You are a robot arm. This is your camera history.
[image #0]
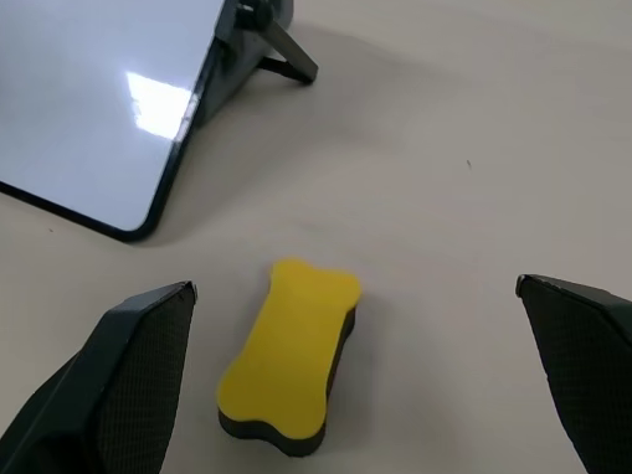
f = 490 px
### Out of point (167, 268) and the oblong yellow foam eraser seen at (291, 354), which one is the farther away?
Point (167, 268)

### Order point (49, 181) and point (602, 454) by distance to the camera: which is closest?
Point (602, 454)

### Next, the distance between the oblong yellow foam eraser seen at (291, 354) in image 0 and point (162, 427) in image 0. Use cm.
9.0cm

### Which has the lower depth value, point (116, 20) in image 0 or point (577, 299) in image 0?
Point (577, 299) in image 0

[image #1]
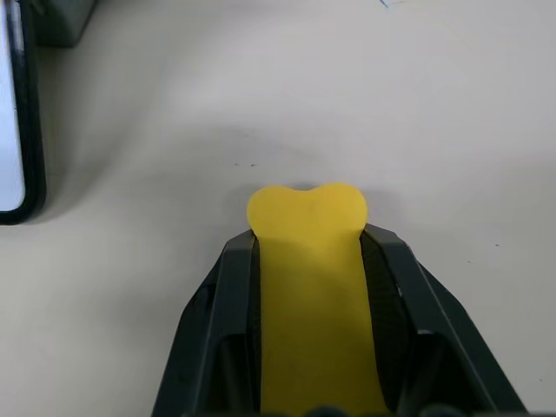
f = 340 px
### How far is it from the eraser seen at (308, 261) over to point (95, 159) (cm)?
8.3cm

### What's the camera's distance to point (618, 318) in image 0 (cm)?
7.4cm

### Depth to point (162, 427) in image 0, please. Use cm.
8.1cm

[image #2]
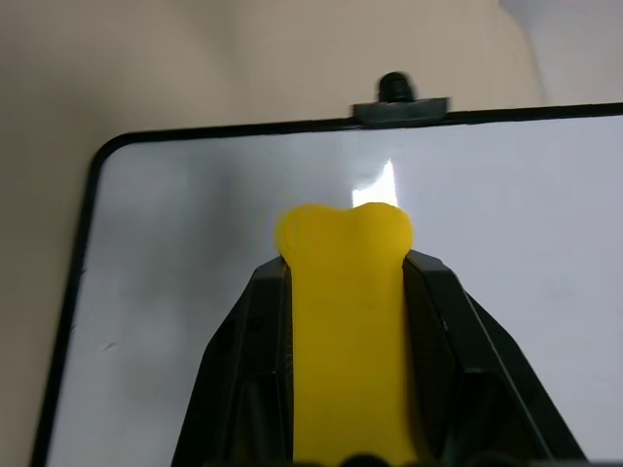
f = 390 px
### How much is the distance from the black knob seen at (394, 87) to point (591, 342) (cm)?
9.6cm

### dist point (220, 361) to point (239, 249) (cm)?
5.3cm

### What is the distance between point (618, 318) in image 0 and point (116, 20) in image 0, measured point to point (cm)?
21.9cm

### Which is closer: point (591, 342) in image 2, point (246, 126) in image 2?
Point (591, 342) in image 2

